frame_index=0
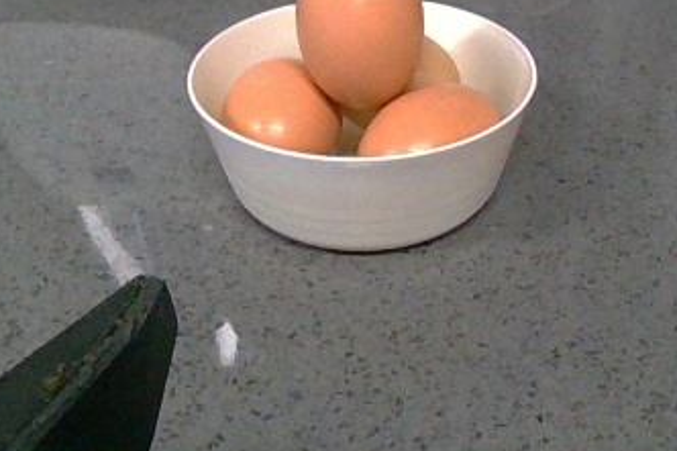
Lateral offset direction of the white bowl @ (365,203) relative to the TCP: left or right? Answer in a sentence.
From the hand's current position, the white bowl @ (365,203) is to the left.
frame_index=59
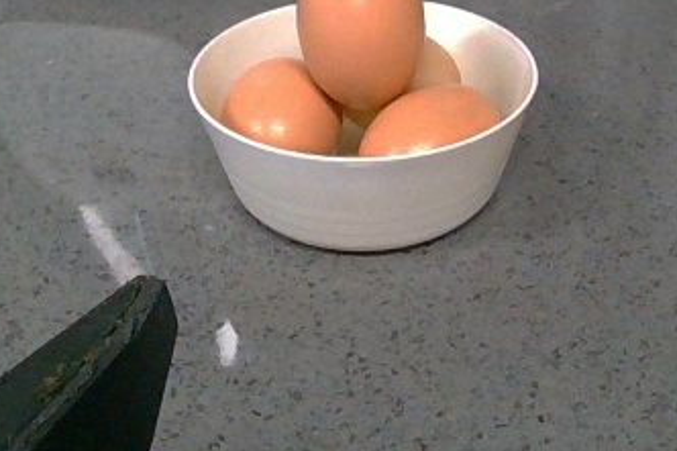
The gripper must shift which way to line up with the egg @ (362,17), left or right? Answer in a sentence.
The lateral correction needed for the egg @ (362,17) is to the left.
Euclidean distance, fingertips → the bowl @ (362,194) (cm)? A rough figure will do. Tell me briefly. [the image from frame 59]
Straight-line range from the fingertips to the bowl @ (362,194): 14 cm.
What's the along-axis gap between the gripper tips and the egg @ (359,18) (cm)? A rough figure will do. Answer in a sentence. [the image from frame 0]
The approach-axis offset between the TCP and the egg @ (359,18) is 16 cm.
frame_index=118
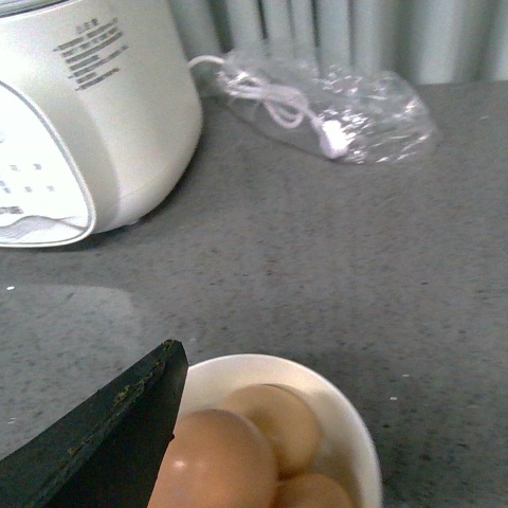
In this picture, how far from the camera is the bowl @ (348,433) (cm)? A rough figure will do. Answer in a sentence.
The camera sees the bowl @ (348,433) at a depth of 18 cm.
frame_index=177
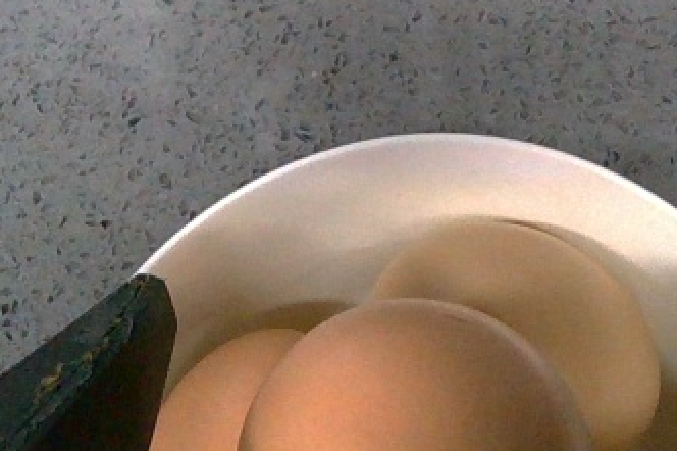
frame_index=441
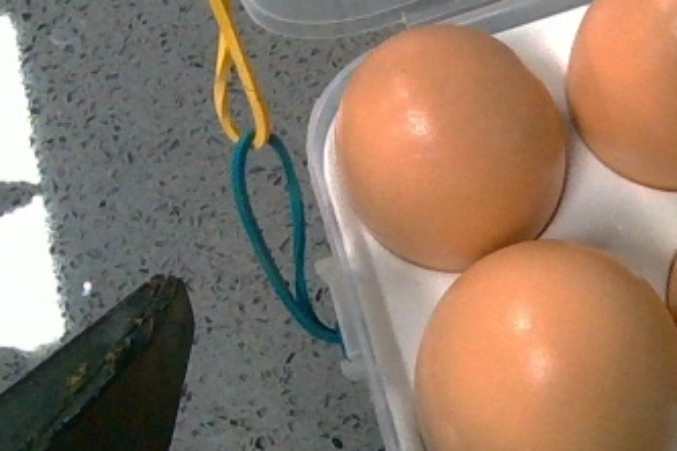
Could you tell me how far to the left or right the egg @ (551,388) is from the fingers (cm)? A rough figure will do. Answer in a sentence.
The lateral shift required before the jaws line up with the egg @ (551,388) is 1 cm right.
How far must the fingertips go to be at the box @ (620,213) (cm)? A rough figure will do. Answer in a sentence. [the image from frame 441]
Distance from the claw tips to the box @ (620,213) is estimated at 6 cm.
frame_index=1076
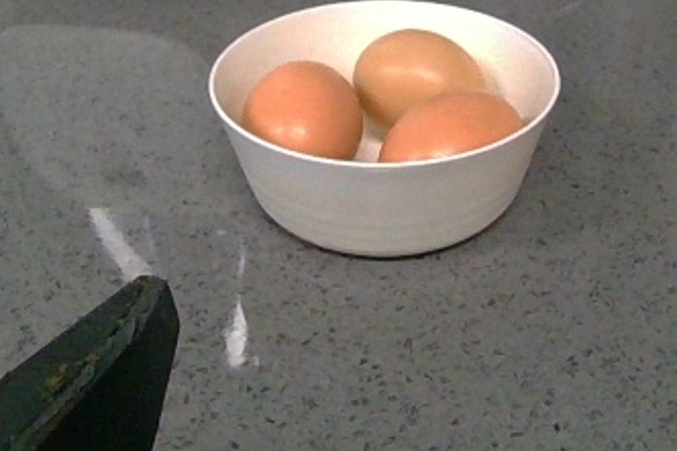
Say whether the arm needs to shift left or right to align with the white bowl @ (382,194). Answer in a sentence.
To reach the white bowl @ (382,194), the hand has to go left.
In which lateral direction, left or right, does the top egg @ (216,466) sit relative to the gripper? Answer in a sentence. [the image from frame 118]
The top egg @ (216,466) lies to the gripper's left.
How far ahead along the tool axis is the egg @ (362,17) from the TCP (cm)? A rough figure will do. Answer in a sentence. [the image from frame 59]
Measured along the approach axis, the fingertips are short of the egg @ (362,17) by 16 cm.
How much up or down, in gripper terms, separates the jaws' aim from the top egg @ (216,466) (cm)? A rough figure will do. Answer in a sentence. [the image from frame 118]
In the eye-in-hand camera, the up/down gap between the gripper's aim and the top egg @ (216,466) is 6 cm down.
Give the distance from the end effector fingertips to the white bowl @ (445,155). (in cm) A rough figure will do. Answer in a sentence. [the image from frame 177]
The gap between the jaw tips and the white bowl @ (445,155) is about 4 cm.
